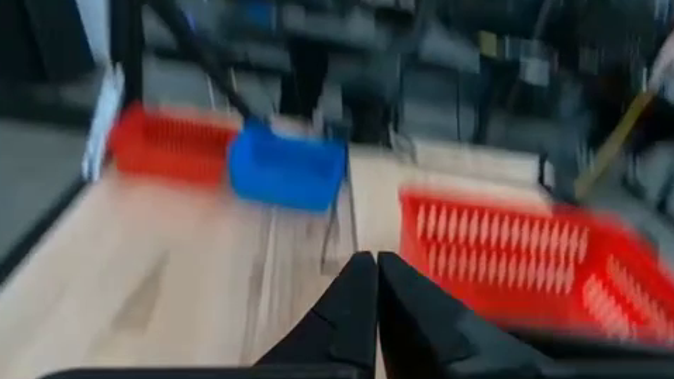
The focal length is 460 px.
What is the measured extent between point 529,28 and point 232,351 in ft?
11.564

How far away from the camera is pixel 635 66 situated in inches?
90.05

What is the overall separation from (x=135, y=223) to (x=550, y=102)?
3.459 m

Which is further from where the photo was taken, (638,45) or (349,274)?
(638,45)

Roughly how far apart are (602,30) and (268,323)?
2.388m

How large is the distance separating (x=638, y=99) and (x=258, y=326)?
8.613ft

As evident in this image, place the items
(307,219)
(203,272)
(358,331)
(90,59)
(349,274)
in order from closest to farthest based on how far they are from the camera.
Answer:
(358,331) → (349,274) → (203,272) → (307,219) → (90,59)

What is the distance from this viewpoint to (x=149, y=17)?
2.020 ft

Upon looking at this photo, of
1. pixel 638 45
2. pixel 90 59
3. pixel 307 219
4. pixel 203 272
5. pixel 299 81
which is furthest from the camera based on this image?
pixel 90 59

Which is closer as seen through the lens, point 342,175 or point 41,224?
point 41,224

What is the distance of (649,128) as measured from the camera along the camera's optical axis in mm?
2990

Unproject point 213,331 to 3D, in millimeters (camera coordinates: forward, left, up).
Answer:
(412, 112, -129)

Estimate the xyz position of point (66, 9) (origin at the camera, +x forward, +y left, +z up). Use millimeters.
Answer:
(2708, 1614, 1074)

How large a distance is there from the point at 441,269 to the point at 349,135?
1.326 feet

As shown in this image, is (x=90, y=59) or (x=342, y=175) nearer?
(x=342, y=175)

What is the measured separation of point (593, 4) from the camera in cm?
213.7

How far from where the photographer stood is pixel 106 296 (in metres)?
0.425

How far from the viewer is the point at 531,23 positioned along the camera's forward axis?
3294 millimetres

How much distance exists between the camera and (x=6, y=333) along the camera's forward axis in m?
0.370

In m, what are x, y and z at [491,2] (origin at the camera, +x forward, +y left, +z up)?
(3.242, -1.099, 1.329)

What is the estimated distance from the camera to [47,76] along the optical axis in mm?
2680

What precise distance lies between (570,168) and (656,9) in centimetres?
143.9

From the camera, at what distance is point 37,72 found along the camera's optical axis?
2632mm
